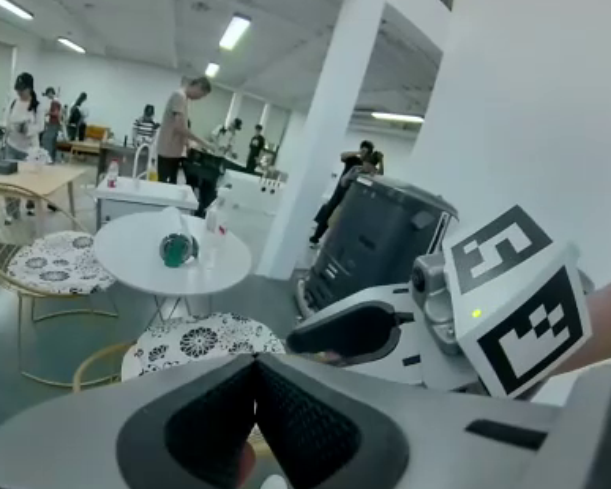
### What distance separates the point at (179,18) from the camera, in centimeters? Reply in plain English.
The point at (179,18) sits 226.6 cm from the camera.

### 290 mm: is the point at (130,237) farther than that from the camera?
yes

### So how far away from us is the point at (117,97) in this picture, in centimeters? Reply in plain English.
From the viewpoint of this photo, the point at (117,97) is 364.1 cm away.

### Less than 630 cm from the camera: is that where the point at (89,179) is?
yes

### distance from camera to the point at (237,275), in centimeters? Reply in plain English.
Measured from the camera, the point at (237,275) is 64.9 cm away.

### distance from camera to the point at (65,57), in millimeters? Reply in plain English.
The estimated depth of the point at (65,57) from the camera is 2598 mm.

